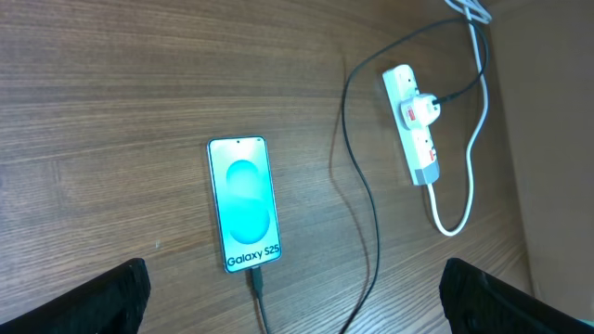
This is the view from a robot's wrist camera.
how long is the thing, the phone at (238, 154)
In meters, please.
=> 0.143 m
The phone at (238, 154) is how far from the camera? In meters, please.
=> 0.335 m
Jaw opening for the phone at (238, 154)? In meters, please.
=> 0.068 m
